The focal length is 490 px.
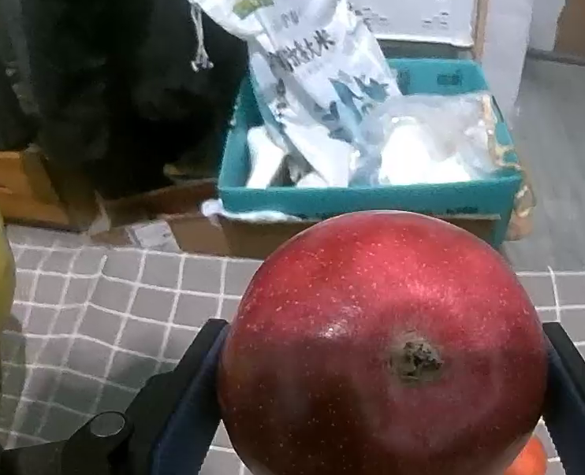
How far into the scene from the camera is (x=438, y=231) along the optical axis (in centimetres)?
9.1

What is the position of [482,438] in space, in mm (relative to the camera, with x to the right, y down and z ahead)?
(31, 35, 74)

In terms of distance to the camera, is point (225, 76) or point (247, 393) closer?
point (247, 393)

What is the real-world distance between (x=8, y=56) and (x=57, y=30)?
0.151 metres

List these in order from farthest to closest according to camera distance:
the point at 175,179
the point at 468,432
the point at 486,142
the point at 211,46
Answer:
the point at 175,179, the point at 211,46, the point at 486,142, the point at 468,432

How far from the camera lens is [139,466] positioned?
0.071m

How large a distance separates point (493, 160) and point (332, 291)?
18.46 inches

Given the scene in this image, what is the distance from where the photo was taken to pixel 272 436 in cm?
8.0

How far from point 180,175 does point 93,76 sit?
359 millimetres

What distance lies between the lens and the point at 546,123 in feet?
3.836

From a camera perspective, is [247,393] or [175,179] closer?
[247,393]

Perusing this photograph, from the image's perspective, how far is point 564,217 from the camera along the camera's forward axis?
3.063 feet

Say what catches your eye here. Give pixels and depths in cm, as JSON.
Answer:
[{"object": "big red apple", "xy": [383, 365], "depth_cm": 7.5}]

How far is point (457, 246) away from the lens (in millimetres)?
87

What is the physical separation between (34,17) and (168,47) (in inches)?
7.95

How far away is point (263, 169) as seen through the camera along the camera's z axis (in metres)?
0.608

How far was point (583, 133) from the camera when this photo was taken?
44.41 inches

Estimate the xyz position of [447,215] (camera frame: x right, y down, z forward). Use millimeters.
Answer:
(176, -25, 537)
